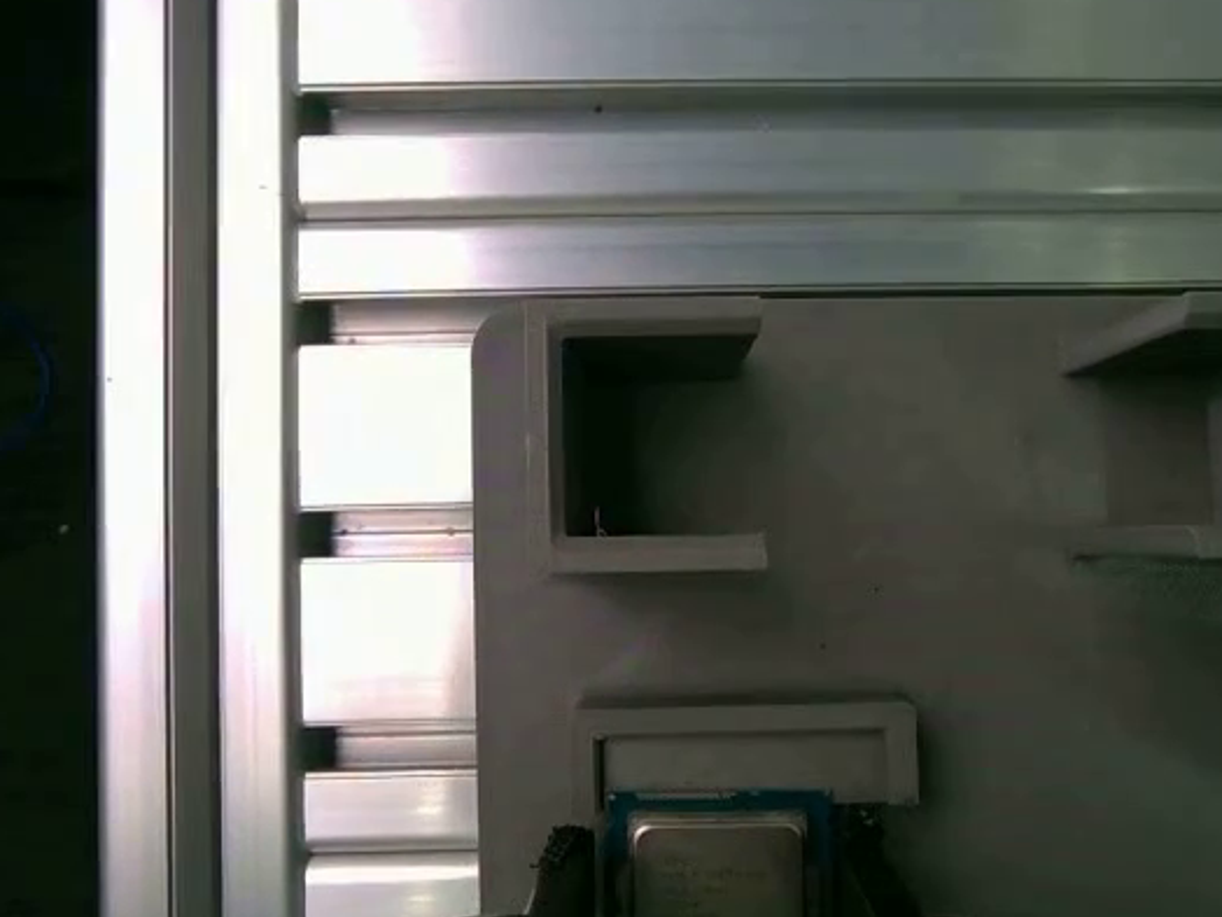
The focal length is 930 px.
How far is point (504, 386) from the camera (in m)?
0.171
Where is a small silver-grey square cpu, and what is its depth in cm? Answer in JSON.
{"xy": [714, 873], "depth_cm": 15.1}
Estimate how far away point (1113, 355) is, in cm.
15.5
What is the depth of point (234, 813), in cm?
17.2
